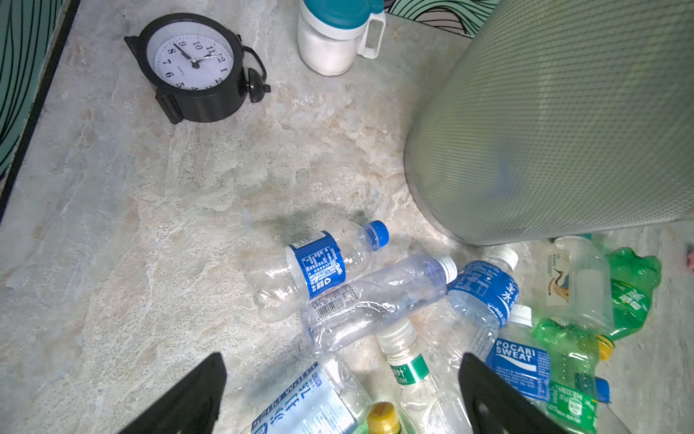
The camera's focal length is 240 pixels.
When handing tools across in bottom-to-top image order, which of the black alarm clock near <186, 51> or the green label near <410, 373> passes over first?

The green label.

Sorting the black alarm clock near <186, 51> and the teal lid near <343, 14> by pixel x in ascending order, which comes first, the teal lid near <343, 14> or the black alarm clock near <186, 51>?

The black alarm clock.

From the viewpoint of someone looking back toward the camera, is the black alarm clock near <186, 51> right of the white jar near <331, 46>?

Yes.

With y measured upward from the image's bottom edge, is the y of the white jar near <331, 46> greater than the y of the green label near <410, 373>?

Yes.

